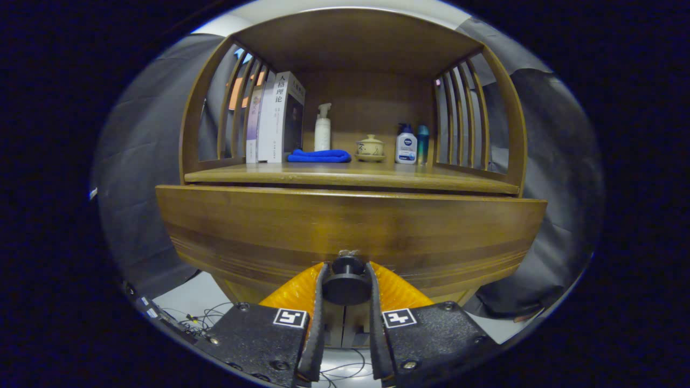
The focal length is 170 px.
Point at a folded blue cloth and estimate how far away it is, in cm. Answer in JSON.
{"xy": [319, 156], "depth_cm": 36.9}
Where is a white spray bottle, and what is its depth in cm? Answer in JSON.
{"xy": [322, 128], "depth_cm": 44.5}
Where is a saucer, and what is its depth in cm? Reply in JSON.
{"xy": [370, 158], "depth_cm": 43.5}
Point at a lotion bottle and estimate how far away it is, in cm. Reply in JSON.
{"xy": [406, 144], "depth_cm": 46.2}
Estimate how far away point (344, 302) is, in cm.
9.7
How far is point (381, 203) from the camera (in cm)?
13.1
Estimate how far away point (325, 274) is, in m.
0.117
